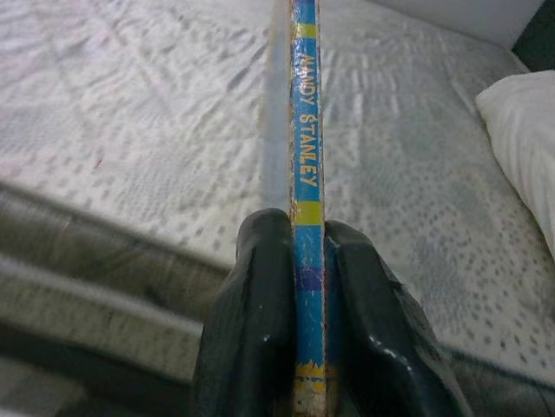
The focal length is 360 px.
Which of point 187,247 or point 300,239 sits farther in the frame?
point 187,247

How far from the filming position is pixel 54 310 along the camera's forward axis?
0.366 m

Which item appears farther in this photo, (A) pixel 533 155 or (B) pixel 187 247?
(A) pixel 533 155

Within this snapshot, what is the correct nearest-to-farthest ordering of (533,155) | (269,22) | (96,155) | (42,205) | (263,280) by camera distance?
(263,280) → (42,205) → (96,155) → (533,155) → (269,22)

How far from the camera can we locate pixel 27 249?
313mm

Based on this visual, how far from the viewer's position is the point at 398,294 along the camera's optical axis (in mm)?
66

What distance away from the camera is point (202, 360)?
5.9cm

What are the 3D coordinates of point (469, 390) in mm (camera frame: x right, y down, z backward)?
(170, 161, -312)

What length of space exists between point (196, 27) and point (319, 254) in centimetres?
70.9

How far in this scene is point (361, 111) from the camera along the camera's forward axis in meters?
0.593

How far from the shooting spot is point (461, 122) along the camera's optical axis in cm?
69.1

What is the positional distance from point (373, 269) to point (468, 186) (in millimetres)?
524

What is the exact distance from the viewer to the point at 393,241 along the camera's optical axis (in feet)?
1.253

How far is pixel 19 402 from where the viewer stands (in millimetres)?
539

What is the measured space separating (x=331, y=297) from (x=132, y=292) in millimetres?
290

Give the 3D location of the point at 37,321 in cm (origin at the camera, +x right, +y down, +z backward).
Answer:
(-26.9, 12.7, -40.0)

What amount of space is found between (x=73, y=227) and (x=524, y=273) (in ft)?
1.562

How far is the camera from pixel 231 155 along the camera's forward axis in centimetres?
41.5

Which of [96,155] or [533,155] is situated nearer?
[96,155]

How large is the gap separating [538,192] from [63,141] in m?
0.577

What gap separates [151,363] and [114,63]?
0.399m

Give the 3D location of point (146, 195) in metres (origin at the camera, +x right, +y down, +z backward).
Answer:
(-0.125, -0.013, -0.339)

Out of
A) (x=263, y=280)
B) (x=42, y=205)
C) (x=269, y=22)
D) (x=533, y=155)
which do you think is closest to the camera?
(x=263, y=280)
